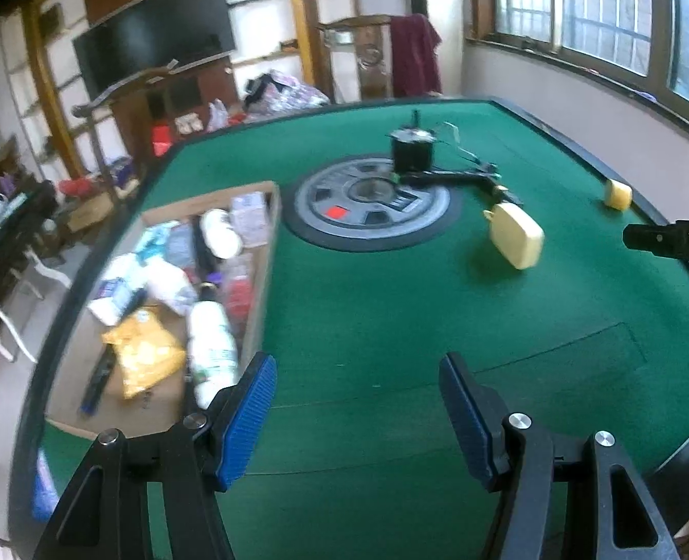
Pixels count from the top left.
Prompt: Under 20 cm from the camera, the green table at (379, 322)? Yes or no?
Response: no

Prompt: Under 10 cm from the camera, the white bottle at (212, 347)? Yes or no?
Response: no

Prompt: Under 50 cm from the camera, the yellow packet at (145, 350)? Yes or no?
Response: yes

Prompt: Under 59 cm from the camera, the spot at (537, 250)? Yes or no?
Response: yes

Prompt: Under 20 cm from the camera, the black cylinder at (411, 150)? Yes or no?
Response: no

